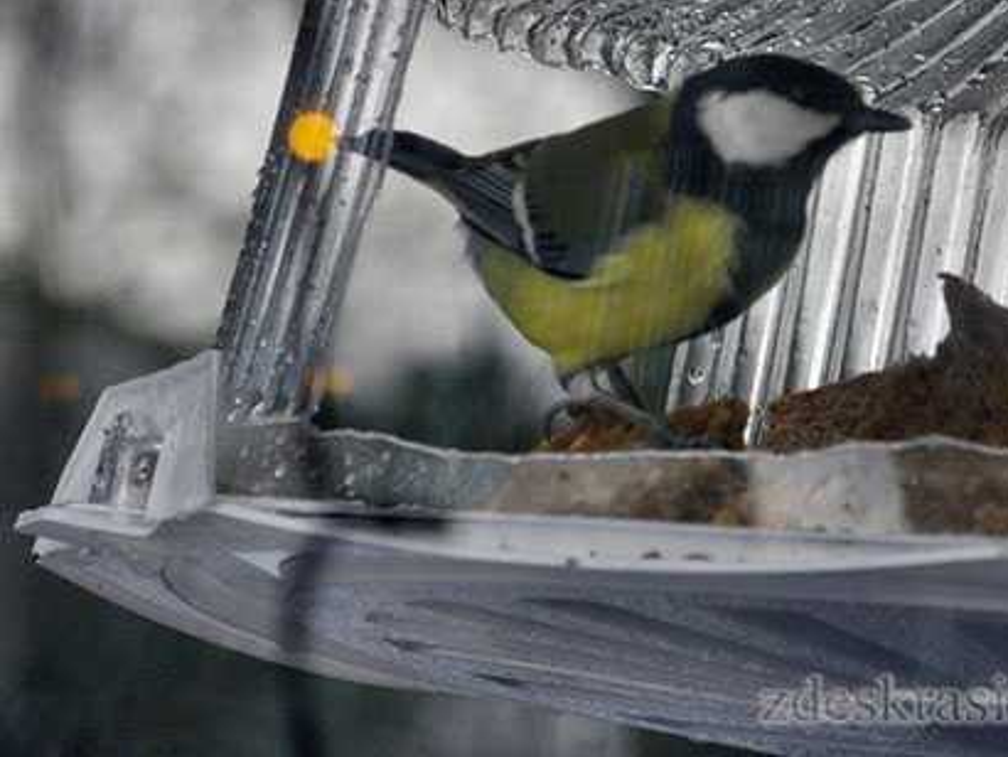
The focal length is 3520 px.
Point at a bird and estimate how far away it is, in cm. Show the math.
Pixel: (645, 212)
Edges: (478, 276), (905, 119)
Span in pixels = √((905 - 478)² + (276 - 119)²) = 455 px
Physical span ≈ 10.2 cm
Depth = focal length × physical span / span in pixels = 3520 × 10.2 / 455 = 78.9 cm
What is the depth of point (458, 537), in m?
0.712
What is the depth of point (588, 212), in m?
0.782
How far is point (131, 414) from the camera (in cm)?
81.7
